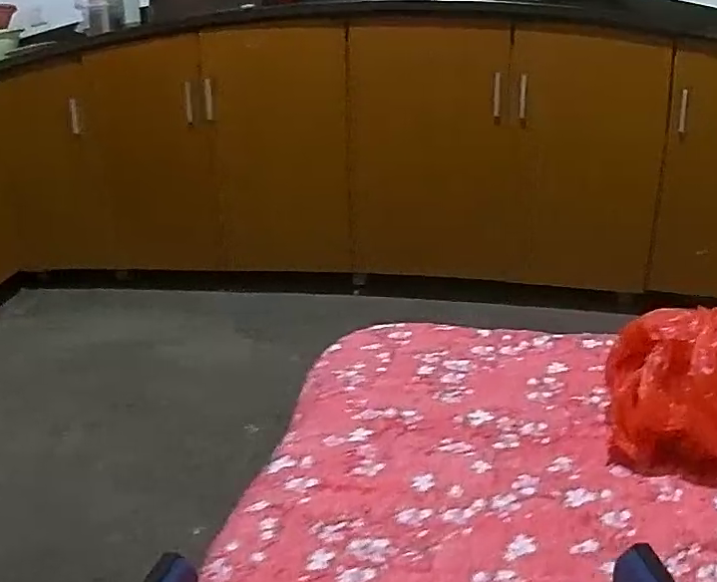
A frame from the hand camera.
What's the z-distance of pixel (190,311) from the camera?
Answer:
approx. 161 centimeters
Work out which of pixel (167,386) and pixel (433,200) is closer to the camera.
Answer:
pixel (167,386)
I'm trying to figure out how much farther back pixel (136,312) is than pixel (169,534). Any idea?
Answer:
approx. 76 centimeters
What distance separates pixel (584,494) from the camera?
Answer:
approx. 23 centimeters
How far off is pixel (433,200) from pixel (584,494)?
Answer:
approx. 129 centimeters
